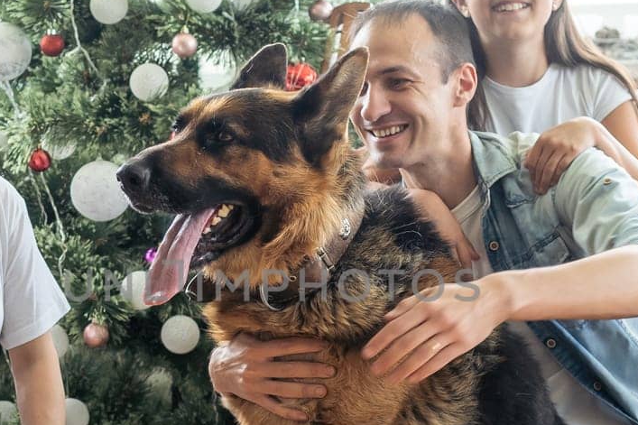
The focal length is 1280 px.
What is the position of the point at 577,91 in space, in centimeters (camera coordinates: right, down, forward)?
(62, -29, 311)

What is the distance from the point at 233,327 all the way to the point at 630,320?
2.46 feet

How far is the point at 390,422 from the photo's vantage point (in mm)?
2016

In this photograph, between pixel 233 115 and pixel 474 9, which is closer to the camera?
pixel 233 115

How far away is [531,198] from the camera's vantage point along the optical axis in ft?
7.67

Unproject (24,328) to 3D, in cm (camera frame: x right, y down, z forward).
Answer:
(-59, 23, 256)

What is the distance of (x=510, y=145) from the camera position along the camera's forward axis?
2.42m

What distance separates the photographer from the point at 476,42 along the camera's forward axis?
2.94m

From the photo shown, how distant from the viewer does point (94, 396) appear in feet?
11.0

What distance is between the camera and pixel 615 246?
83.9 inches

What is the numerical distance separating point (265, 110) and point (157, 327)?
1.53 m

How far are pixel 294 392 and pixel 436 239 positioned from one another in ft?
1.18

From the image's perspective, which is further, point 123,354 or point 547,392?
point 123,354

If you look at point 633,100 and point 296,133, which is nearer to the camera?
point 296,133

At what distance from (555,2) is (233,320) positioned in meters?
1.46

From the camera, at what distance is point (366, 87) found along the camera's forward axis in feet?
7.42

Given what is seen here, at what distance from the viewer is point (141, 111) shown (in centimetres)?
332

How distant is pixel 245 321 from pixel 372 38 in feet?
1.82

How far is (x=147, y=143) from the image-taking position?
3.31 meters

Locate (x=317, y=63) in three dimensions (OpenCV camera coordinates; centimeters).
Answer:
(-1, -39, 340)

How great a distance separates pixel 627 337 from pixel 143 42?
1638mm
